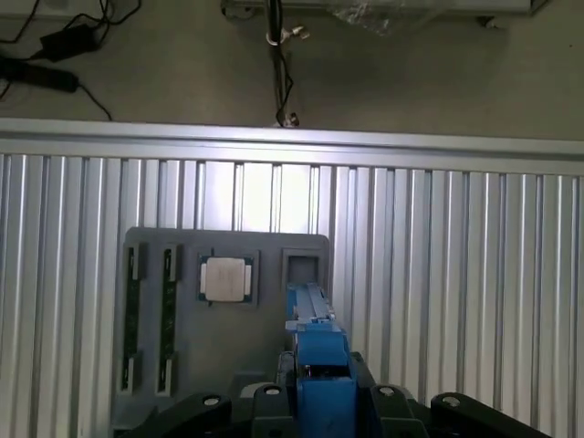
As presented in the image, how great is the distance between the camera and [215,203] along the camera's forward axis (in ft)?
1.22

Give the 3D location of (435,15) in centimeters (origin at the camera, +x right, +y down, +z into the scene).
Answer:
(46.2, -66.4, 113.8)

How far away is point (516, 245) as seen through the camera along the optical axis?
14.90 inches

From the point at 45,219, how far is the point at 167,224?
128 mm

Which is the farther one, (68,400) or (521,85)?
(521,85)

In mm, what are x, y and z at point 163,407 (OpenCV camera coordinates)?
(-126, 182, 352)

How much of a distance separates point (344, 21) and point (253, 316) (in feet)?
3.98

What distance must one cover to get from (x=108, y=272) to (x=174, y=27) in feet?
3.76

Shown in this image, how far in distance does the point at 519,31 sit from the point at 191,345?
1.52 m

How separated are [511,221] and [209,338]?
0.34 meters

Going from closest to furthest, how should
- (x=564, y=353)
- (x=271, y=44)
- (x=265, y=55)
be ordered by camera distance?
1. (x=564, y=353)
2. (x=271, y=44)
3. (x=265, y=55)

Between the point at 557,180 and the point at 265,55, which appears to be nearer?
the point at 557,180

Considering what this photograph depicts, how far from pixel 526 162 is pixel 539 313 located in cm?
16.1

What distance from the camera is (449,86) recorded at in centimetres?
124.6

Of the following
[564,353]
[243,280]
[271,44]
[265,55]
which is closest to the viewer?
[243,280]

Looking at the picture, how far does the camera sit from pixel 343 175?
37.7cm

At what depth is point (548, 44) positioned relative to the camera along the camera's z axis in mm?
1266

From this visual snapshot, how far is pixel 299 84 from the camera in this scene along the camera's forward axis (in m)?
1.23

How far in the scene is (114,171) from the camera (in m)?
0.37

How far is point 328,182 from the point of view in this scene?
376mm

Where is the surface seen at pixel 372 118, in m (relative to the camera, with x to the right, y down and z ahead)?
(0.279, -0.360, 1.229)

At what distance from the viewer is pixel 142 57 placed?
1219 mm
